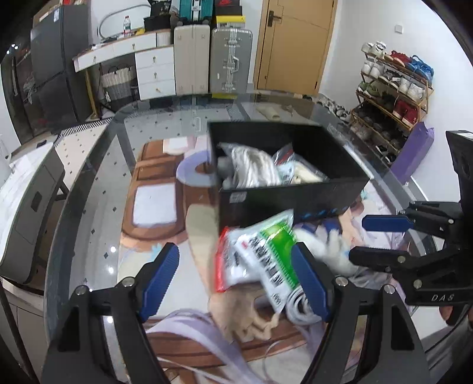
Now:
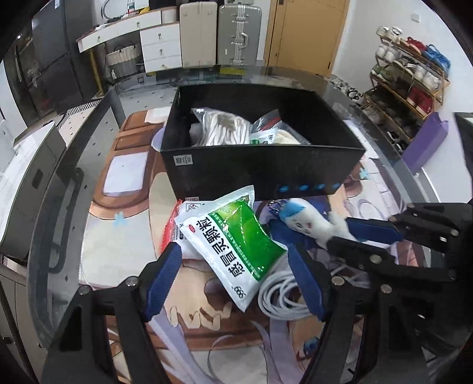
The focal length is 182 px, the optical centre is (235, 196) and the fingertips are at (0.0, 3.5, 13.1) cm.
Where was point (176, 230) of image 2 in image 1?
[227, 259]
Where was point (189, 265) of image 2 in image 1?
[237, 287]
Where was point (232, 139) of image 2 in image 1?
[263, 174]
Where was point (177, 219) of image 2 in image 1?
[230, 250]
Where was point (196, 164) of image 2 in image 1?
[246, 200]
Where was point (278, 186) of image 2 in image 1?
[303, 213]
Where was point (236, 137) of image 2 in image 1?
[267, 172]
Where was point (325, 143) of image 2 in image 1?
[336, 174]
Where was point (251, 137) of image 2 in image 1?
[277, 171]
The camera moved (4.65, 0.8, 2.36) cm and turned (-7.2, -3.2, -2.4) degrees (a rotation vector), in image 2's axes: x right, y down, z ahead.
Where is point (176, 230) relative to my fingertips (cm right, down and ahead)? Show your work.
In image 1: (227, 259)
Lens distortion: small
With the camera's turn undone = (227, 259) rotated by (7.2, 3.2, 2.4) degrees = (235, 234)
Disparity in x = 235 - 176 = 59 px
Pixels from centre = 235 - 235 = 0 px
Depth = (focal length * move right - pixels from centre * move ahead) / disparity = (182 * 4.65 - 0 * 2.36) / 59 = (846.3 - 0) / 59 = 846.3 / 59 = 14.3 cm
Right of the camera ≈ -4.9 cm
Down from the camera ≈ 2.8 cm
From the fingertips = (right, down, depth) - fingertips = (-4.9, 2.8, 14.3) - (0.0, 3.5, 13.1) = (-4.9, -0.7, 1.2) cm
If I closed now, would that point be between the fingertips? maybe
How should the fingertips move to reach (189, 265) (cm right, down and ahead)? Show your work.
In image 1: (237, 287)
Lens distortion: small
With the camera's turn undone = (237, 287) rotated by (7.2, 3.2, 2.4) degrees = (244, 260)
Disparity in x = 244 - 189 = 55 px
Pixels from centre = 244 - 235 = 9 px
Depth = (focal length * move right - pixels from centre * move ahead) / disparity = (182 * 4.65 - 9 * 2.36) / 55 = (846.3 - 21.24) / 55 = 825.06 / 55 = 15.0 cm
Right of the camera ≈ -4.1 cm
Down from the camera ≈ 6.1 cm
From the fingertips = (right, down, depth) - fingertips = (-4.1, 6.1, 15.0) - (0.0, 3.5, 13.1) = (-4.1, 2.6, 1.9) cm
If I closed now, would that point be between the fingertips? no
